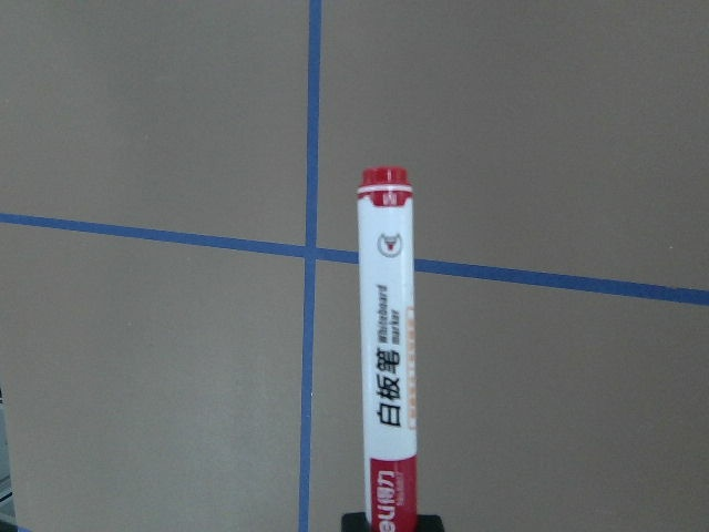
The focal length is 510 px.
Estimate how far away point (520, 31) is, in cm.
34.8
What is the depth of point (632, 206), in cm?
34.5
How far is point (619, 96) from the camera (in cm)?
33.5
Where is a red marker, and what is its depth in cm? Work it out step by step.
Position in the image: (384, 196)
Edge pixels: (363, 350), (415, 349)
Size in pixels = √((415 − 363)² + (350 − 349)²) = 52 px
Real size ≈ 1.4 cm
Distance from the camera = focal length × real size ÷ size in pixels = 510 × 1.4 ÷ 52 = 13.7 cm
